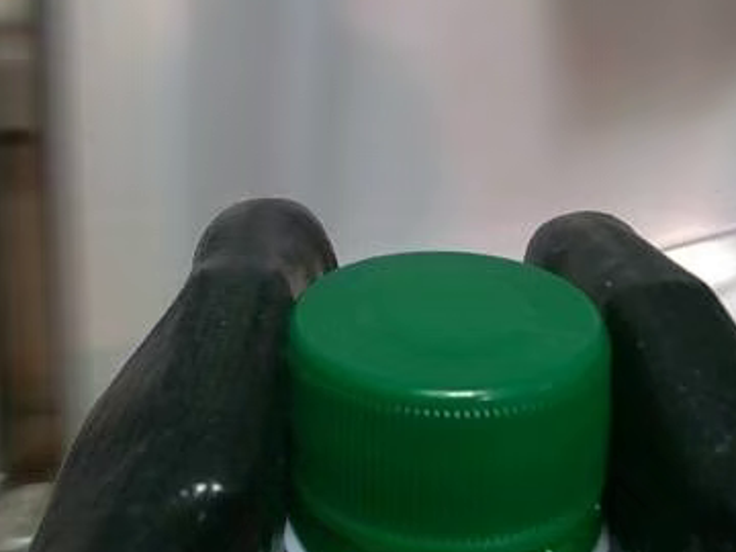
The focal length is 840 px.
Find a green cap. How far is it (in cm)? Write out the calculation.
Position in the image: (450, 383)
Endpoints: (293, 436), (608, 436)
Span in the image = 608 - 293 = 315 px
Real span: about 2.5 cm
Distance = focal length * real span / span in the image = 840 * 2.5 / 315 = 6.7 cm
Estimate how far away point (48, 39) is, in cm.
23.3
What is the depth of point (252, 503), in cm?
5.7
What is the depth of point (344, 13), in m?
0.28
